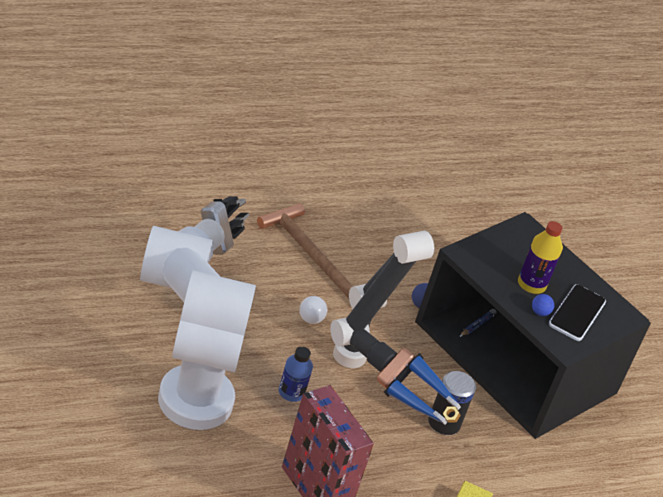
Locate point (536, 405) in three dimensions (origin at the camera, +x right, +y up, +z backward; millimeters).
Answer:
(413, -316, -3319)

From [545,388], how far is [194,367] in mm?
764

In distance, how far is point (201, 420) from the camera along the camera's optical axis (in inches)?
121.42

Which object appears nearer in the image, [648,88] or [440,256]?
[440,256]

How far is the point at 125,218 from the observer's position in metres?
3.50

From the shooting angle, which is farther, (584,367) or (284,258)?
(284,258)

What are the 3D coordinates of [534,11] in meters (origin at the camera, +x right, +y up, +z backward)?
(0.547, 0.639, -4.439)

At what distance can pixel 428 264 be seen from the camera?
3.59m

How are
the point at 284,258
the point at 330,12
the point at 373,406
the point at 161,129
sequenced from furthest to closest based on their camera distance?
the point at 330,12 > the point at 161,129 > the point at 284,258 > the point at 373,406

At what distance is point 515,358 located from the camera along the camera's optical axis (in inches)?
134.14

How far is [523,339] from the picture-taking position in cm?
345.5

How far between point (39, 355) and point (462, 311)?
0.90 m

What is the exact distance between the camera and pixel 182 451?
120.43 inches

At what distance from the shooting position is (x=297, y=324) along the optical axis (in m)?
3.37

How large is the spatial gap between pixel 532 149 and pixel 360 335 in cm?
104.4

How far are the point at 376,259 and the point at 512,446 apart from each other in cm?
55.0

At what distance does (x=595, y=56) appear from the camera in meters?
4.34

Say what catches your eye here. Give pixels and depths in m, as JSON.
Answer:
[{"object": "bottle", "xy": [296, 375], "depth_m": 3.160}]
